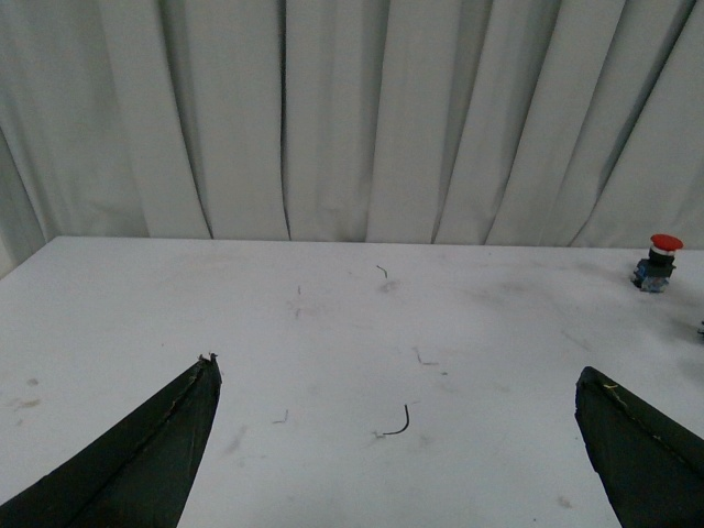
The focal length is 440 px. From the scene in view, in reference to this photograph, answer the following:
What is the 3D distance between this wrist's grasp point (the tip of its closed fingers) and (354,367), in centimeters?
37.1

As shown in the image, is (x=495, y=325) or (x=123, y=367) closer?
(x=123, y=367)

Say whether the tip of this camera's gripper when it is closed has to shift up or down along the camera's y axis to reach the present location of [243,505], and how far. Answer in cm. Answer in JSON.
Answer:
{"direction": "down", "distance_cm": 15.7}

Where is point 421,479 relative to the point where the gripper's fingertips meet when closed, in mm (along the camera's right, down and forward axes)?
(48, 148, 253)

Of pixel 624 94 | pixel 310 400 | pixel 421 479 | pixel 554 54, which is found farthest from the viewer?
pixel 624 94

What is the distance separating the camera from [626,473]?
0.084 m

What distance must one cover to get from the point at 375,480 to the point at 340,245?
402 mm

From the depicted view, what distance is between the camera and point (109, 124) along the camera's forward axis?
582 mm

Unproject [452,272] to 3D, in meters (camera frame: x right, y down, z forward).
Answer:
(0.146, 0.003, 0.638)

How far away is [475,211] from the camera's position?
2.195ft

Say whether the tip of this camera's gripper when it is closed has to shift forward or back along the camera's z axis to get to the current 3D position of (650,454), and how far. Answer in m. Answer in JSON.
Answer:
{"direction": "back", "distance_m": 0.024}

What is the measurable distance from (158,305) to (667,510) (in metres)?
0.556

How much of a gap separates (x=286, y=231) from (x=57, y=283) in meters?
0.319

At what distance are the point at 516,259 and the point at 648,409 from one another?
62.7 cm

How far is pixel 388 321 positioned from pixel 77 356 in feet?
1.134

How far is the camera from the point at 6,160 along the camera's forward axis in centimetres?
59.1

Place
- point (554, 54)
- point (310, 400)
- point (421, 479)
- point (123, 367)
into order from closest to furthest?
point (421, 479) < point (310, 400) < point (123, 367) < point (554, 54)

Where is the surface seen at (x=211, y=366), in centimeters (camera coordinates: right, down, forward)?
(-3.1, 2.1, 9.7)

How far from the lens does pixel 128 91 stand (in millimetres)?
538

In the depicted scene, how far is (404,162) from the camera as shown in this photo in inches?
23.85

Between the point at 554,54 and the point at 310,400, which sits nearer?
the point at 310,400

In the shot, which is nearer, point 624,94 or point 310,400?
point 310,400

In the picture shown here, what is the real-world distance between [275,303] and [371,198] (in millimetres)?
212

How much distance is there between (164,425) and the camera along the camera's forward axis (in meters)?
0.076

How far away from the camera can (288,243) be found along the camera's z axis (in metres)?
0.691

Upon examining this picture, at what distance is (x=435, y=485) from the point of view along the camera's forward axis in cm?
35.1

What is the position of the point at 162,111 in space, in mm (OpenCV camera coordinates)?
(-242, -202, 555)
